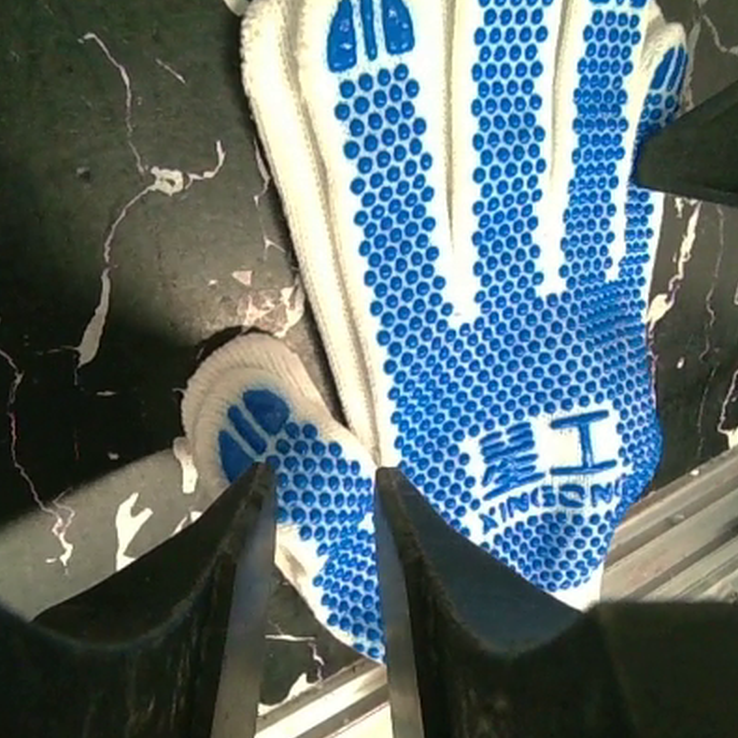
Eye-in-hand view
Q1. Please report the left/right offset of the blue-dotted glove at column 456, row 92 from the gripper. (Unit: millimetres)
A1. Maybe 27 millimetres to the right.

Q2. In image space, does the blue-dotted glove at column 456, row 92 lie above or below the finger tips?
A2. The blue-dotted glove at column 456, row 92 appears above the finger tips in the picture.

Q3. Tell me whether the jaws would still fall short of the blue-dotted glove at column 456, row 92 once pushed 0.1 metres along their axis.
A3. Nope

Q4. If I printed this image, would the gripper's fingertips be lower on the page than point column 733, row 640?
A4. Nope.

